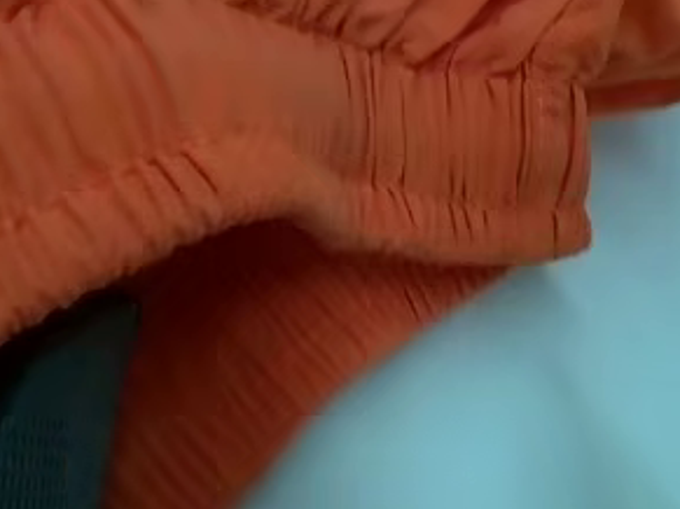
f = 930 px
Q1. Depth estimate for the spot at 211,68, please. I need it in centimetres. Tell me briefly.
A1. The z-distance from the camera to the spot at 211,68 is 8.6 centimeters.

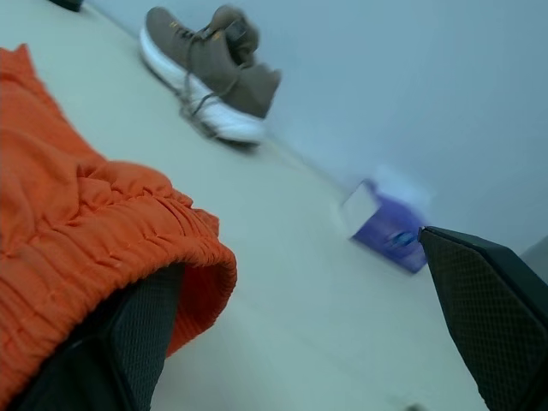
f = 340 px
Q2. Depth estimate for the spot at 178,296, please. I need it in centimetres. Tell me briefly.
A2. The z-distance from the camera to the spot at 178,296 is 8.1 centimeters.

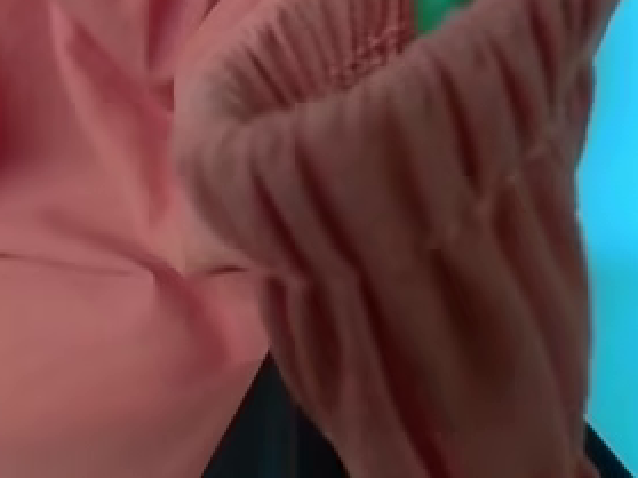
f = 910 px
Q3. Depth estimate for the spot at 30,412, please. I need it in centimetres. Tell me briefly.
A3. The z-distance from the camera to the spot at 30,412 is 9.7 centimeters.

